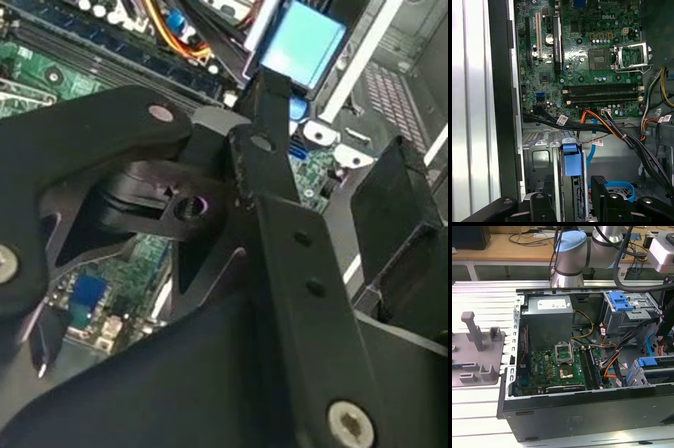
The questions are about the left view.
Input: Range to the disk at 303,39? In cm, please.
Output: 20.9cm.
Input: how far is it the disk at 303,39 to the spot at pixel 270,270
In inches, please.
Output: 5.8in.
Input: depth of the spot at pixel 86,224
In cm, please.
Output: 10.7cm.
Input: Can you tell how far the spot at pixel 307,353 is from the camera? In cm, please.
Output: 7.2cm.
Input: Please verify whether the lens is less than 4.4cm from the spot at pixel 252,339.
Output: No.
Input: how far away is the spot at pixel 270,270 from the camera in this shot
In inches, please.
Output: 3.3in.
